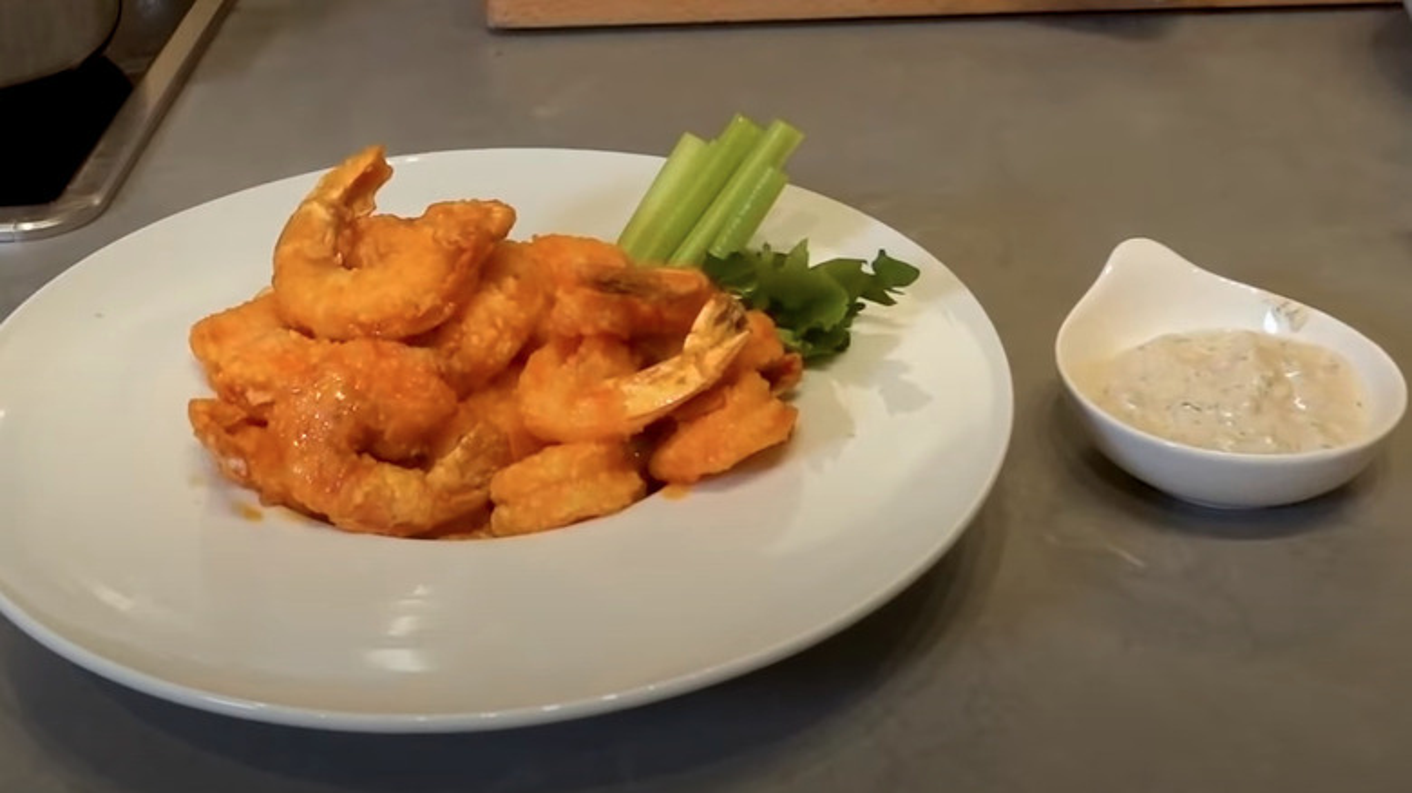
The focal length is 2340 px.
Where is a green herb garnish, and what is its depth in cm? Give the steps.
Pixel: (810, 292)
Opposite edges: (706, 274), (895, 301)
Size in the image = √((895 - 706)² + (301 - 274)²) = 191 px
Real size ≈ 5.1 cm
Distance from the camera = focal length × real size / size in the image = 2340 × 5.1 / 191 = 62.5 cm
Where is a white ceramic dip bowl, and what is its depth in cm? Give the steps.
Pixel: (1213, 305)
Opposite edges: (1076, 308), (1373, 457)
Size in the image = √((1373 - 1076)² + (457 - 308)²) = 332 px
Real size ≈ 9.1 cm
Distance from the camera = focal length × real size / size in the image = 2340 × 9.1 / 332 = 64.1 cm
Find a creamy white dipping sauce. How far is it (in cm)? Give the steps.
Pixel: (1235, 391)
Opposite edges: (1097, 381), (1362, 402)
Size in the image = √((1362 - 1097)² + (402 - 381)²) = 266 px
Real size ≈ 7.0 cm
Distance from the camera = focal length × real size / size in the image = 2340 × 7.0 / 266 = 61.6 cm
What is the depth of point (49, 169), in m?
0.811
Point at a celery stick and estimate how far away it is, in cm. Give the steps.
Pixel: (699, 189)
Opposite edges: (643, 259), (752, 122)
Size in the image = √((752 - 643)² + (259 - 122)²) = 175 px
Real size ≈ 5.0 cm
Distance from the camera = focal length × real size / size in the image = 2340 × 5.0 / 175 = 66.9 cm
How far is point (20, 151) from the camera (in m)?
0.818
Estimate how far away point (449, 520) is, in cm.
58.2
